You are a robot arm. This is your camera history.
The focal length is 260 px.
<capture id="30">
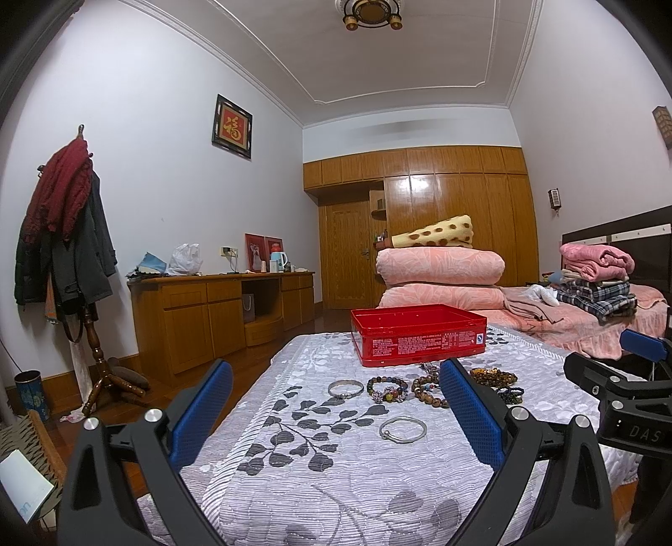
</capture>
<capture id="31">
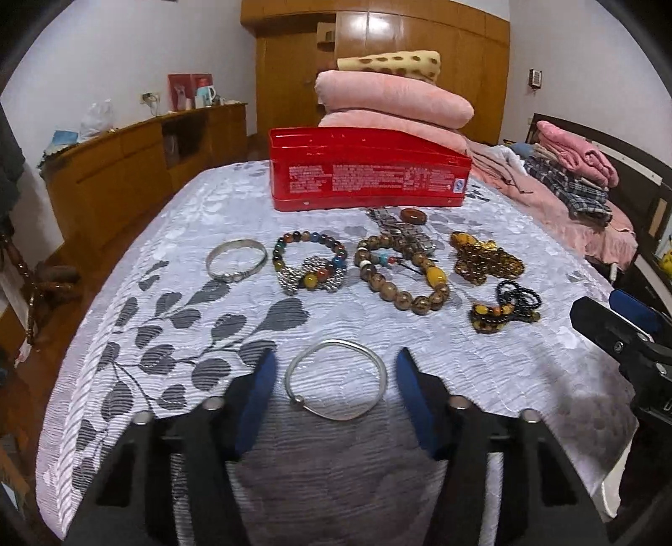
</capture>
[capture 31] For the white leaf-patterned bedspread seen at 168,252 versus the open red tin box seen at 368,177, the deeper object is the open red tin box.
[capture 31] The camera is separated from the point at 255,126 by 3.35 metres.
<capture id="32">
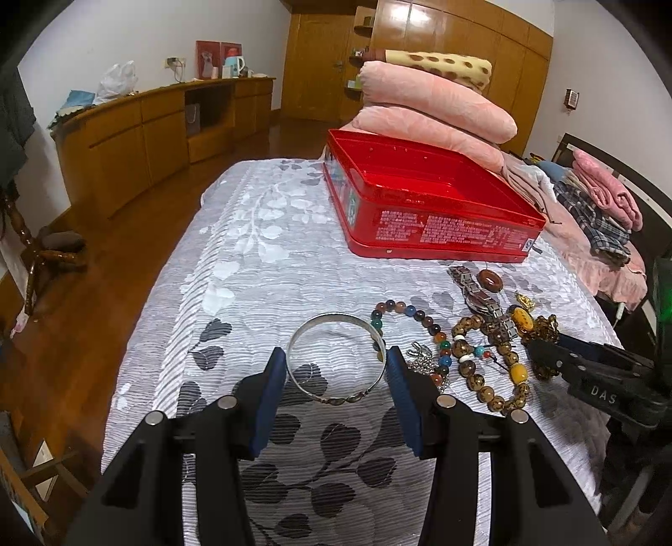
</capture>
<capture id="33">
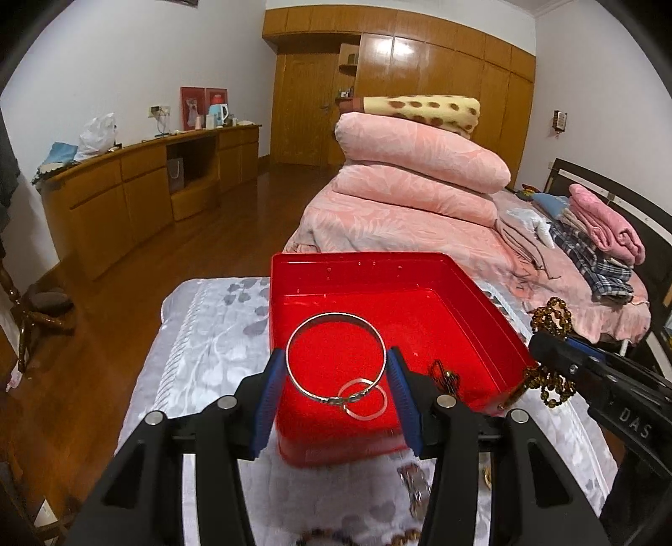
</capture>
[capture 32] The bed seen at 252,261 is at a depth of 0.20 metres.
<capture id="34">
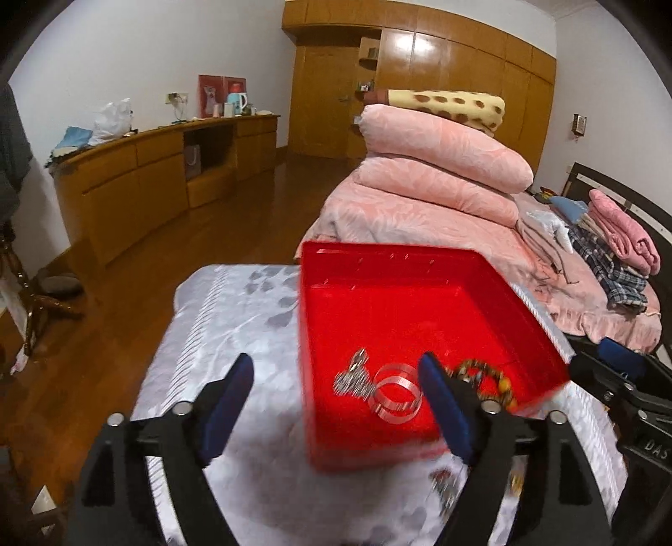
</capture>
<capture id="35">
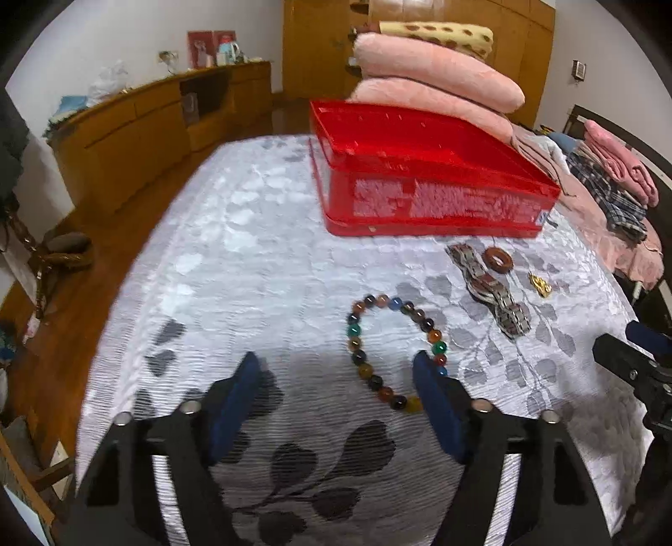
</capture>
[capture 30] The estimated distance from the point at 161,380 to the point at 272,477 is 1.72 metres.
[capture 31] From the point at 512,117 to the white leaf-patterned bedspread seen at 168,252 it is 3.74 metres.
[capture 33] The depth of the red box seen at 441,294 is 0.37 metres.
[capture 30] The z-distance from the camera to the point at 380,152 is 3.59 metres.
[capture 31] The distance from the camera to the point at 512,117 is 2.16 metres.
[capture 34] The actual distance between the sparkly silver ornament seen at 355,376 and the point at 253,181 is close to 2.39 metres.
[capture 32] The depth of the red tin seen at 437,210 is 0.20 metres.
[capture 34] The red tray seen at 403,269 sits 0.33 metres from the camera.
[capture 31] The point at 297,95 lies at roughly 3.01 metres from the camera.
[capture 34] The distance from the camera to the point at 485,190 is 0.76 metres.
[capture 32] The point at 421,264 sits 0.24 metres from the camera.
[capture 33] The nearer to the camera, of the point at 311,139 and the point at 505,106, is the point at 505,106.
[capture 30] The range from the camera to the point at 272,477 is 0.16 metres.
